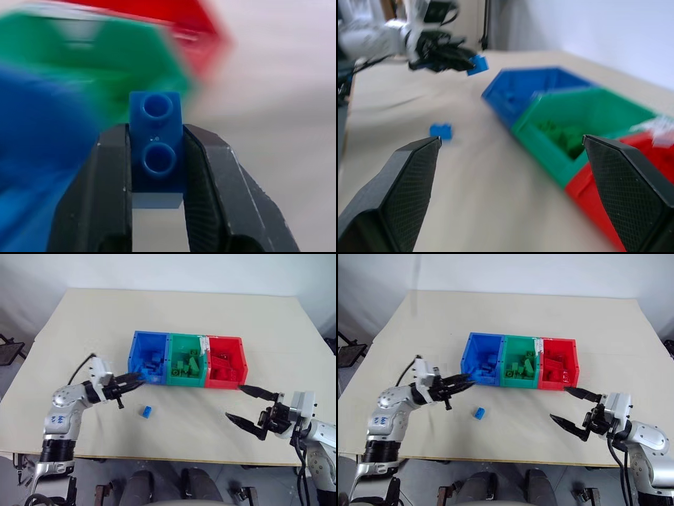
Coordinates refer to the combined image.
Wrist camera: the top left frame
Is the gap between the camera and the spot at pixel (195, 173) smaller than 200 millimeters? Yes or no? yes
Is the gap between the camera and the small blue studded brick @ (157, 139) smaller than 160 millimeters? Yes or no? yes
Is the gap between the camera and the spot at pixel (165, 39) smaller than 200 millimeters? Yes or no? no
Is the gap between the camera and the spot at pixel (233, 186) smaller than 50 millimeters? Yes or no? no
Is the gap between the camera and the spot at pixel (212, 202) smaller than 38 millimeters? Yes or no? no
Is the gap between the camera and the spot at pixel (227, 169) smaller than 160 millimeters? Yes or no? yes
